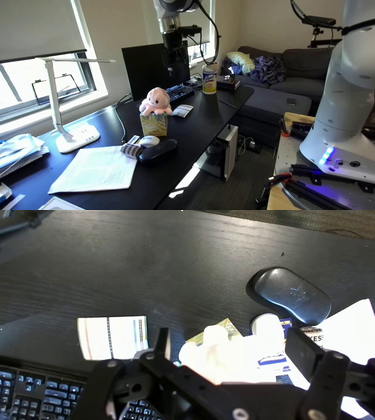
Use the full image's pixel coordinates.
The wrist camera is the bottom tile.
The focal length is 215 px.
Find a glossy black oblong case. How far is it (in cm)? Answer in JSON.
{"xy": [290, 294], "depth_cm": 42.5}
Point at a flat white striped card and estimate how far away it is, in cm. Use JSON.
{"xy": [114, 338], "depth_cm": 47.9}
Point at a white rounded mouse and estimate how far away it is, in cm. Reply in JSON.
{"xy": [266, 325], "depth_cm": 45.7}
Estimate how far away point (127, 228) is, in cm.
43.6
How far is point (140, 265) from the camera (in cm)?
45.3
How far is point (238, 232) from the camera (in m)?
0.441
